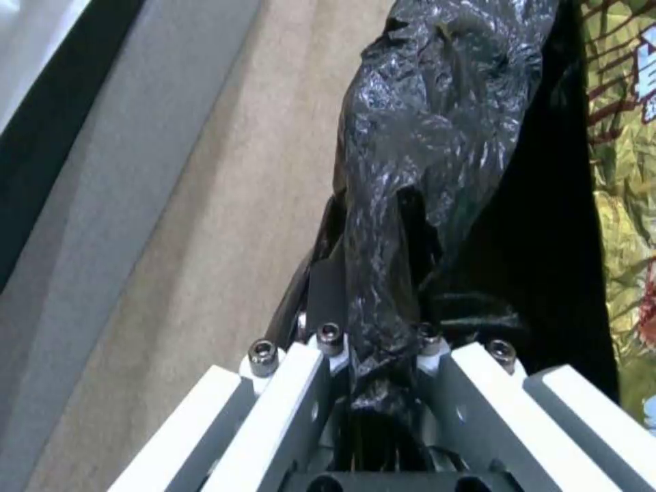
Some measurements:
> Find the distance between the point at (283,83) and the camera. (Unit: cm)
The depth is 60.8 centimetres.
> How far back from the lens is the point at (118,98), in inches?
15.8 inches.
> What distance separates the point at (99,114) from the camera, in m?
It's about 0.382 metres away.
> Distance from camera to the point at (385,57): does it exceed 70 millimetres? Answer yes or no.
yes
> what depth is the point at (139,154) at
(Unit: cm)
Maybe 46.0 centimetres.
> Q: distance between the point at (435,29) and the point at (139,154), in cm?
About 45.4 centimetres.
